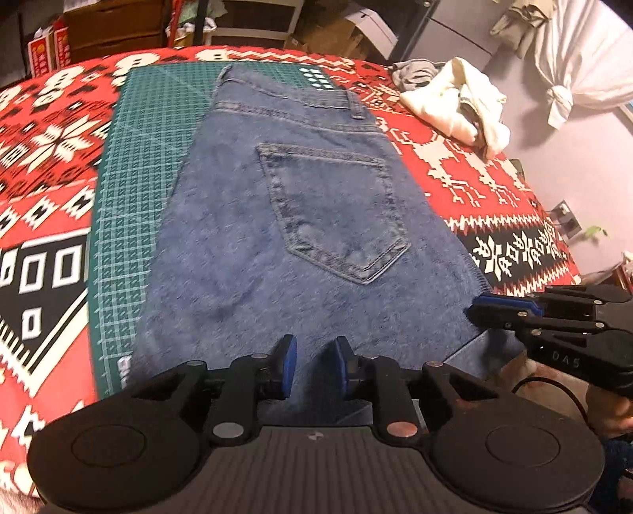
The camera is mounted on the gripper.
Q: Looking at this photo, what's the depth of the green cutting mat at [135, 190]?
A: About 19.0 cm
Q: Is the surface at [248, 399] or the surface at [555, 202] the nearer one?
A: The surface at [248, 399]
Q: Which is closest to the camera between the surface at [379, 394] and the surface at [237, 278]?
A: The surface at [379, 394]
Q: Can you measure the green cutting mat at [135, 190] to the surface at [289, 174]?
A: About 12.3 cm
